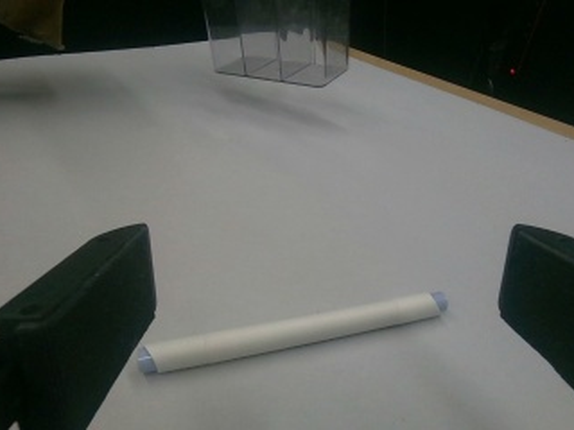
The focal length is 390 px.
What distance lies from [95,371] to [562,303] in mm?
90

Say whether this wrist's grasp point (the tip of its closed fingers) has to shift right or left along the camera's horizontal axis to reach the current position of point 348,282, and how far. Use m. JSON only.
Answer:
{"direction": "right", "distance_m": 0.026}

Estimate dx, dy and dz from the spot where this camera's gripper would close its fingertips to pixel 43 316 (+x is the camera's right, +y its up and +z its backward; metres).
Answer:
(-0.044, -0.008, 0.056)

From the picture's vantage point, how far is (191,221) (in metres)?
0.254

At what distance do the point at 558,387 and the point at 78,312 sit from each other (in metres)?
0.197

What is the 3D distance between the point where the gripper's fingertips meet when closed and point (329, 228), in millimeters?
144

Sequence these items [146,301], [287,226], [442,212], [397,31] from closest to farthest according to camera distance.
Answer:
1. [146,301]
2. [287,226]
3. [442,212]
4. [397,31]

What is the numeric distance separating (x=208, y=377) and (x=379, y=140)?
0.895ft

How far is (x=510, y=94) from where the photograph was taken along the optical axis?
1.873m

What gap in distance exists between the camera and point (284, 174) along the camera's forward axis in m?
0.308

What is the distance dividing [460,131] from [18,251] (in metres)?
0.387

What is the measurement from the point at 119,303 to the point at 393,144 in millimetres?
326

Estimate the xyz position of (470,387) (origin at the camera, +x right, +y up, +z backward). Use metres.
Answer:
(0.080, -0.076, -0.169)

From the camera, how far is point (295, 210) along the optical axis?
270 mm

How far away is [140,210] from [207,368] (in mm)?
131

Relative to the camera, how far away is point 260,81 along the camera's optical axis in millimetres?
488

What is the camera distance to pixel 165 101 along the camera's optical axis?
1.376ft

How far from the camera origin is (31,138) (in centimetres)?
33.5

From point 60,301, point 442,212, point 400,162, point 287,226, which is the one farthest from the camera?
point 400,162

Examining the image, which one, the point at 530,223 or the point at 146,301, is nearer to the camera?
the point at 146,301

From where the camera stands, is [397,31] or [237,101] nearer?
[237,101]

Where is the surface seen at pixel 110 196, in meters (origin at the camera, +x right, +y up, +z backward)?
(-0.124, 0.013, -0.272)

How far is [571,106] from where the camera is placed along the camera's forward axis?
159.7 centimetres

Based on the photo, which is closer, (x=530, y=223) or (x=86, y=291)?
(x=86, y=291)

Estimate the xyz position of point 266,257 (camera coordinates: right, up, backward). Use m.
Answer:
(-0.012, -0.025, -0.230)

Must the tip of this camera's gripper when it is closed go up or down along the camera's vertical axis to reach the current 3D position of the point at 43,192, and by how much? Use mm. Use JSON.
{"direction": "up", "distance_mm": 22}

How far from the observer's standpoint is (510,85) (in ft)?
6.116
